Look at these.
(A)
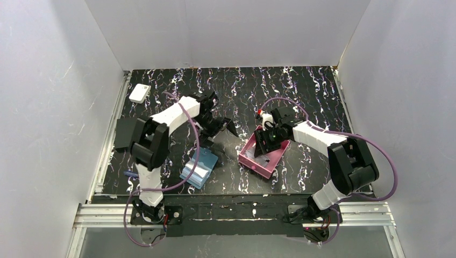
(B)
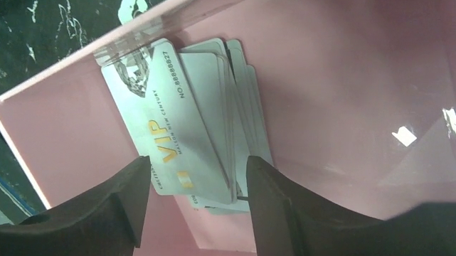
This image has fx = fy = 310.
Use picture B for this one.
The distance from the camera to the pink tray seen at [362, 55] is 12.5cm.
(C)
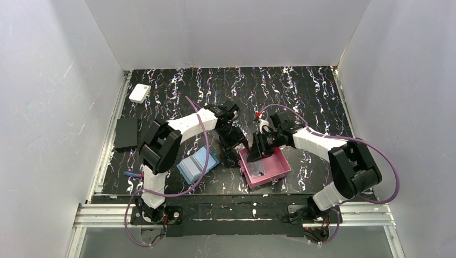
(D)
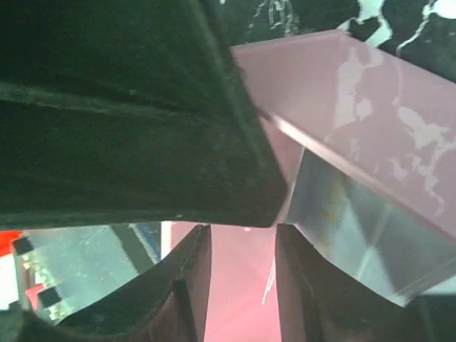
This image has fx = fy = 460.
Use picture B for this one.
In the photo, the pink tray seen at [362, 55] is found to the right of the gripper.
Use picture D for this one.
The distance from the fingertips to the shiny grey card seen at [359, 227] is 6.9cm.
